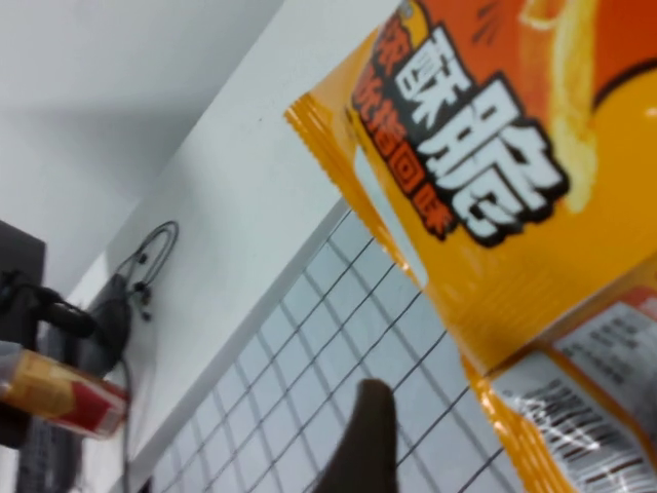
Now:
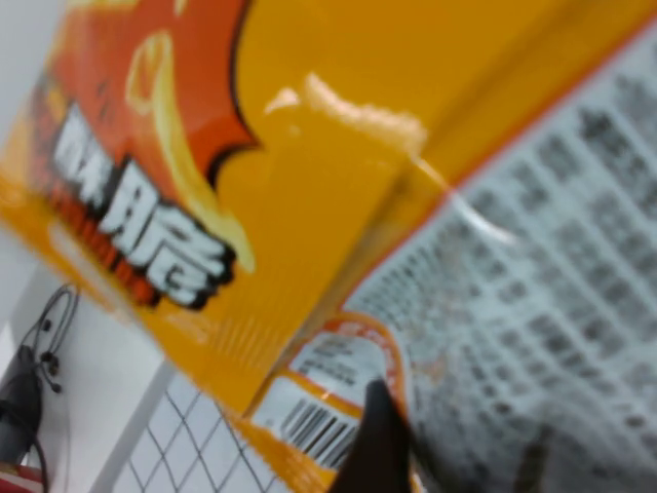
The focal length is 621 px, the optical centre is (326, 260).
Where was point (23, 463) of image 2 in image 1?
[107, 379]
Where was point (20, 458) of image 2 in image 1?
[102, 375]
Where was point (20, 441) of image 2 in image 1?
[104, 360]
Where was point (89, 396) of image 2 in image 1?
[179, 327]
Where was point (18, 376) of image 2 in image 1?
[110, 301]
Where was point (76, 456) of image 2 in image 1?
[159, 380]
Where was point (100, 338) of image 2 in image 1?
[195, 275]
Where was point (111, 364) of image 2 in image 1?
[204, 300]
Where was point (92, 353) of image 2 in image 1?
[186, 288]
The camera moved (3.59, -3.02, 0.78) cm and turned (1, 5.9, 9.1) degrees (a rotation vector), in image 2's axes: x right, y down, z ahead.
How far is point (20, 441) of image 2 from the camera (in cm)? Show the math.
In image 1: (104, 360)
Lens distortion: small
Corrected for the turn = (104, 360) rotated by (-1, -5.9, -9.1) degrees = (49, 416)
Disparity in x = 49 - 20 = 29 px
Pixels from centre = 49 - 326 = -277 px
Depth = (focal length × move right - pixels from centre × move ahead) / disparity = (621 × 3.59 - (-277) × 0.78) / 29 = (2229.39 - (-216.06)) / 29 = 2445.45 / 29 = 84.3 cm
